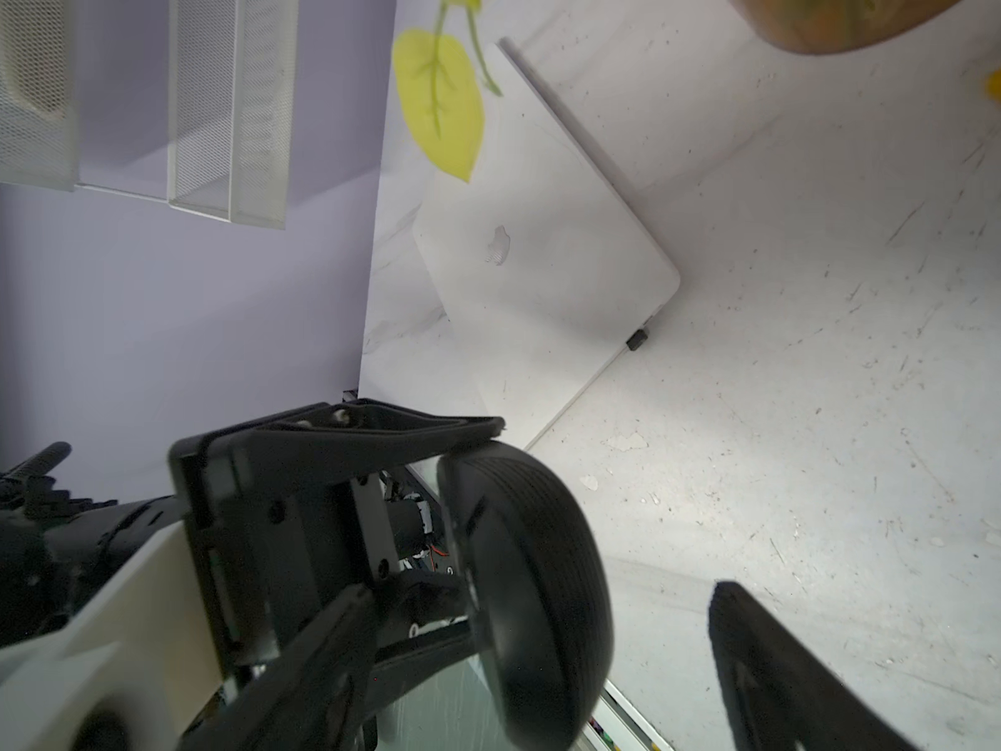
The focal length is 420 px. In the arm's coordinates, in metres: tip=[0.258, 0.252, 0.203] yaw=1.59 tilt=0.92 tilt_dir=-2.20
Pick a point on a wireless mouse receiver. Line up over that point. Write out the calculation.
Wireless mouse receiver: pixel (636, 340)
Where the gripper would land: (798, 480)
Gap right in the picture ~ -0.094 m
Gap up in the picture ~ 0.076 m
Picture right, in the arm's axes = (cos(yaw), sin(yaw)) = (cos(1.59), sin(1.59)) = (-0.019, 1.000)
Picture up, in the arm's axes = (-sin(yaw), cos(yaw)) = (-1.000, -0.019)
Move = gap right * picture right + gap up * picture up = -0.094 * (-0.019, 1.000) + 0.076 * (-1.000, -0.019) = (-0.074, -0.095) m
Goal = tip + move = (0.258, 0.252) + (-0.074, -0.095) = (0.184, 0.157) m
Distance to move = sqrt((-0.074)**2 + (-0.095)**2) = 0.120 m
Lined up before the move (within 0.02 m)? 0.120 >= 0.02, so no
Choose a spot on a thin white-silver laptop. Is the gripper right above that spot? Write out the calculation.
Thin white-silver laptop: pixel (529, 273)
Where the gripper would land: (798, 480)
Gap right in the picture ~ -0.195 m
Gap up in the picture ~ 0.135 m
Picture right, in the arm's axes = (cos(yaw), sin(yaw)) = (cos(1.59), sin(1.59)) = (-0.019, 1.000)
Picture up, in the arm's axes = (-sin(yaw), cos(yaw)) = (-1.000, -0.019)
Move = gap right * picture right + gap up * picture up = -0.195 * (-0.019, 1.000) + 0.135 * (-1.000, -0.019) = (-0.131, -0.198) m
Goal = tip + move = (0.258, 0.252) + (-0.131, -0.198) = (0.127, 0.054) m
Distance to move = sqrt((-0.131)**2 + (-0.198)**2) = 0.237 m
Lined up (within 0.02 m)? 0.237 >= 0.02, so no
